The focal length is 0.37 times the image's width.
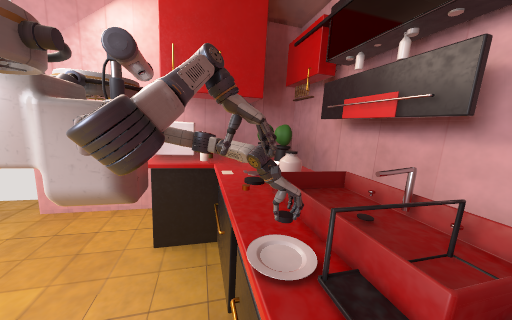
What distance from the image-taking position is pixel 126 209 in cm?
293.0

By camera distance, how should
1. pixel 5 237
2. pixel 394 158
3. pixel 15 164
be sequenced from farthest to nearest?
pixel 5 237
pixel 394 158
pixel 15 164

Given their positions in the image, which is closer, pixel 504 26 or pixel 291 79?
pixel 504 26

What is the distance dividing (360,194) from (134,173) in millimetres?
1232

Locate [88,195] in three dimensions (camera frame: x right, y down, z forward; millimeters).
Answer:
(-446, 95, 534)

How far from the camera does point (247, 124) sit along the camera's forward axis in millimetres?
3177

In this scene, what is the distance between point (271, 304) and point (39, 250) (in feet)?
8.764

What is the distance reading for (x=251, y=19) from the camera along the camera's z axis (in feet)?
7.527

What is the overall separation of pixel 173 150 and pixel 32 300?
150.2 centimetres

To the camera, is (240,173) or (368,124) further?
(368,124)

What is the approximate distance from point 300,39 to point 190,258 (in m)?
2.758

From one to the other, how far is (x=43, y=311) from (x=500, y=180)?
288.8 cm

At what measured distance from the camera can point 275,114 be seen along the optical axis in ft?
10.726

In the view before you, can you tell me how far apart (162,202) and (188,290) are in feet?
2.781

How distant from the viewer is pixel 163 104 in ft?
0.923

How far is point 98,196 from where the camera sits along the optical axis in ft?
1.781

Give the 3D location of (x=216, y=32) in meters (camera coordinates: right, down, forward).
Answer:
(-0.438, -1.414, 2.223)

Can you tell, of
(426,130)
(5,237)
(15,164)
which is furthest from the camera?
(5,237)

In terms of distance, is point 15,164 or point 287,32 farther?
point 287,32

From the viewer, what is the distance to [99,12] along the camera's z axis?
8.023ft

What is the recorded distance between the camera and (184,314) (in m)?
1.393

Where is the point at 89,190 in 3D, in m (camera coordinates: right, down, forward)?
(-0.439, 0.080, 0.528)

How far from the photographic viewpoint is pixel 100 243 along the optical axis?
6.950ft
